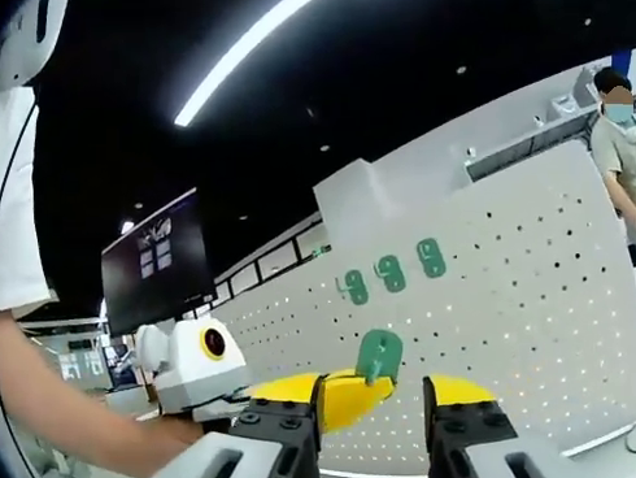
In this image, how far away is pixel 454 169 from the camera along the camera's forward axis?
2.45 metres

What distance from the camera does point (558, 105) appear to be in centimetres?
149.8

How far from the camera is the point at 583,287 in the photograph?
17.7 cm

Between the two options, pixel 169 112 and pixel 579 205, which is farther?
pixel 169 112

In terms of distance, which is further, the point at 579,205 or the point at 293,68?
the point at 293,68

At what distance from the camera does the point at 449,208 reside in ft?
0.90

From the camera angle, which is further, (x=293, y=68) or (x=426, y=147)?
(x=426, y=147)

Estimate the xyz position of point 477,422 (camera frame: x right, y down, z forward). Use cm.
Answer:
(4.6, 5.7, 5.9)

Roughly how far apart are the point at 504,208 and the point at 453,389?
0.23 m

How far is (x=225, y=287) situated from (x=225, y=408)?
18.280ft

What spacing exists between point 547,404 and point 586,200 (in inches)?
9.24

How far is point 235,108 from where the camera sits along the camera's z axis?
220.7 cm

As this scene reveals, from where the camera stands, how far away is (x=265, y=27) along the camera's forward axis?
1240 mm

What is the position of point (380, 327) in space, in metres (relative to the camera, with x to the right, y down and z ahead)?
(0.076, 0.110, 0.321)

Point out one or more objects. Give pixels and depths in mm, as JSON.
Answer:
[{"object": "white pegboard mounting plate", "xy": [521, 318], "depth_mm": 219}]

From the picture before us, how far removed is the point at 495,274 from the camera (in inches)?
9.49

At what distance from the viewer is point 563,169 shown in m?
0.19

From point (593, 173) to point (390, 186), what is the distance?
2.83 metres
